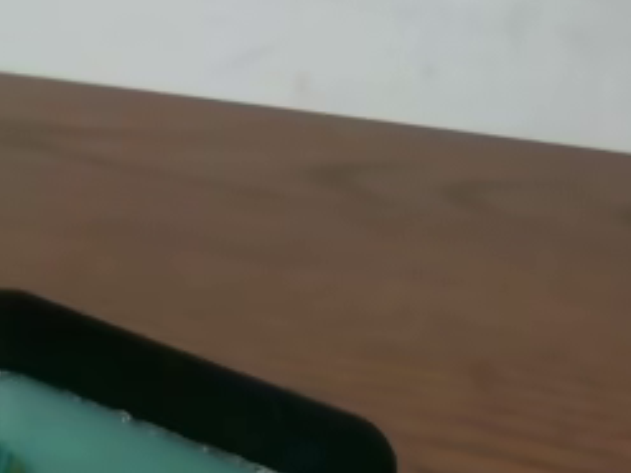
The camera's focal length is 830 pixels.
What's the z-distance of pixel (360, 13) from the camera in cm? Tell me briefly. Around 57.0 centimetres.
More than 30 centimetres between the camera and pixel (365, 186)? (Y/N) Y
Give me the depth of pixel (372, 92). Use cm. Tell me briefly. Its depth is about 59.8 centimetres.
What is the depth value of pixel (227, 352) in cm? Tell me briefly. 37.2 centimetres or so.
